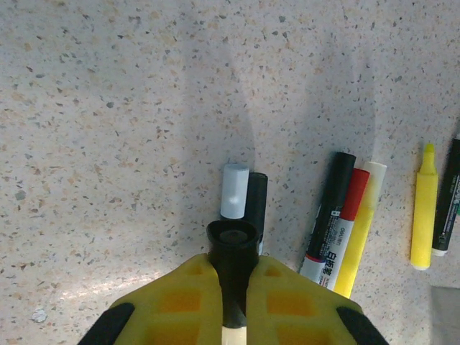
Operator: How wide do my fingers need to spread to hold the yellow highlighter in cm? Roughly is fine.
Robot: Around 2cm, I'd say.
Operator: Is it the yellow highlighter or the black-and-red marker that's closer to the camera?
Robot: Should be the black-and-red marker.
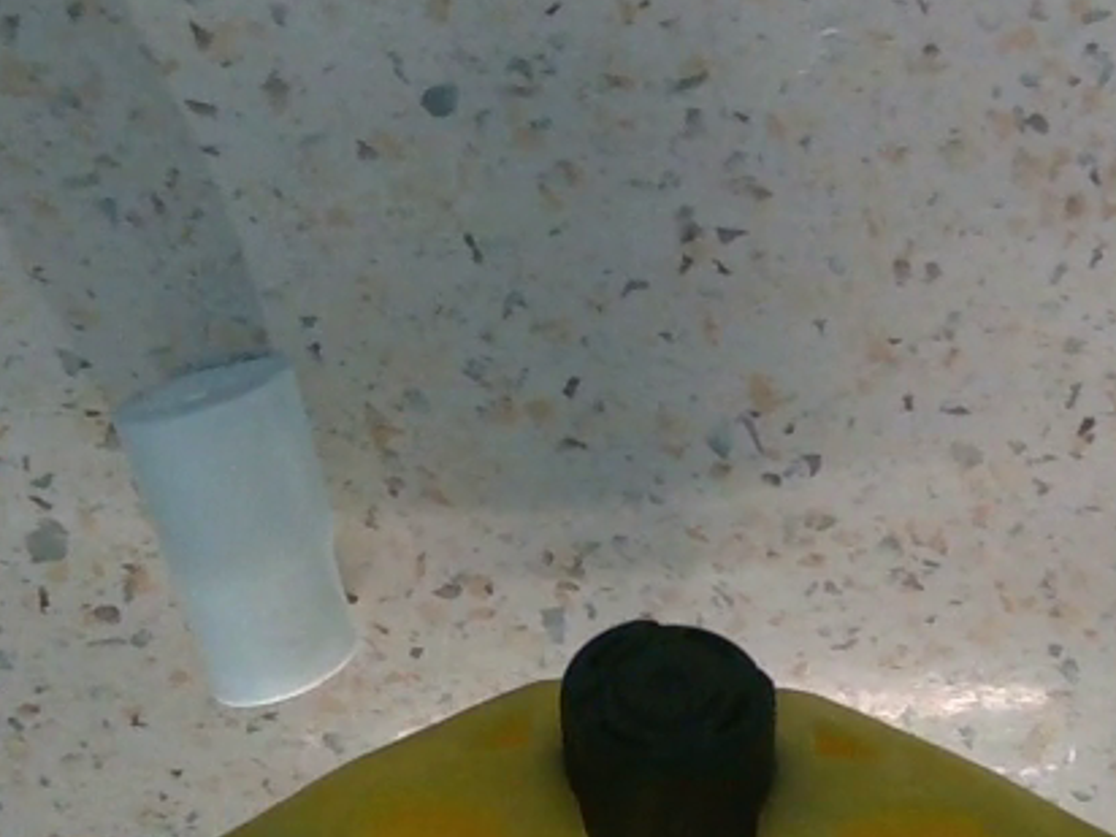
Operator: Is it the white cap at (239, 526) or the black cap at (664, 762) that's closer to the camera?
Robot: Should be the black cap.
